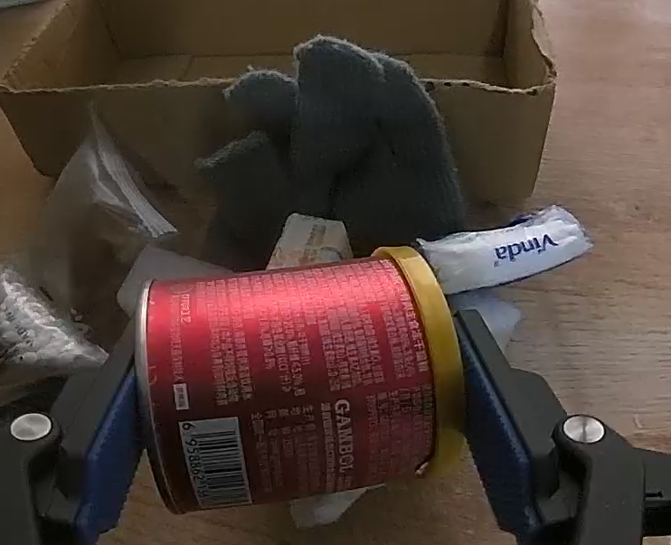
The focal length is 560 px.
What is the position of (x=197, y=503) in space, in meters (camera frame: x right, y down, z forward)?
(-0.026, 0.046, 0.101)

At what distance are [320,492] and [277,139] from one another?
0.411 ft

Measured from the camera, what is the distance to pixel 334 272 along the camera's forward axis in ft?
0.37

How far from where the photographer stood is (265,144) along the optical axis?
0.621ft

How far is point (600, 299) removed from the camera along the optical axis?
0.21 meters

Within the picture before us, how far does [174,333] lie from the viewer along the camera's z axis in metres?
0.10

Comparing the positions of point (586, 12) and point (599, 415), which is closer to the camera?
point (599, 415)

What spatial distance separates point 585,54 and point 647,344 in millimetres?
186

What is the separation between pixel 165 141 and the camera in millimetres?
228

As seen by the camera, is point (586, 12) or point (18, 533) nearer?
point (18, 533)

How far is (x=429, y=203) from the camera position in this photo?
0.20 m

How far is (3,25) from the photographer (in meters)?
0.39

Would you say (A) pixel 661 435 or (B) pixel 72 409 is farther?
(A) pixel 661 435

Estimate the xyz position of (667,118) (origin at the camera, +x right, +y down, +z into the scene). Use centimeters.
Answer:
(18.3, -7.5, 25.7)

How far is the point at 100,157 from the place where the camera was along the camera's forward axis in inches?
8.18

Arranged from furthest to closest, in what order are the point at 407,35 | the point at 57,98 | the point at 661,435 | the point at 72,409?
the point at 407,35
the point at 57,98
the point at 661,435
the point at 72,409

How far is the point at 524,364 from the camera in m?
0.20

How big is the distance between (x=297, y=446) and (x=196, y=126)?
6.15 inches

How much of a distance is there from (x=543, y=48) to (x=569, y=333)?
0.364 feet

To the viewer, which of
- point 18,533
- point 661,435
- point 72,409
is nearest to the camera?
point 18,533

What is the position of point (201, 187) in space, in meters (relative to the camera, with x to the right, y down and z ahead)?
(-0.063, -0.039, 0.255)

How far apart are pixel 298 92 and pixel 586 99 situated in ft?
0.58

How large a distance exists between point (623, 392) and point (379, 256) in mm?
132
